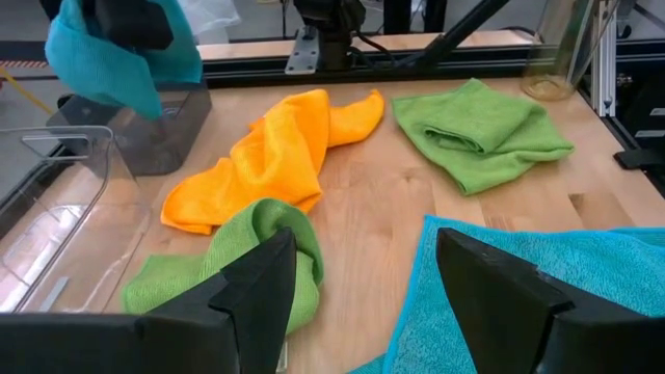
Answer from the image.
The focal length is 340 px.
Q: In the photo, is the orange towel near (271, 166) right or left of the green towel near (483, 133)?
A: Left.
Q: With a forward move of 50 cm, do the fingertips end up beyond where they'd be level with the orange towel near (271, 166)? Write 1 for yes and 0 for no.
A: 1
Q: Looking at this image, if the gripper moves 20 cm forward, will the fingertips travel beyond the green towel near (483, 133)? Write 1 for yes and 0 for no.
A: 0
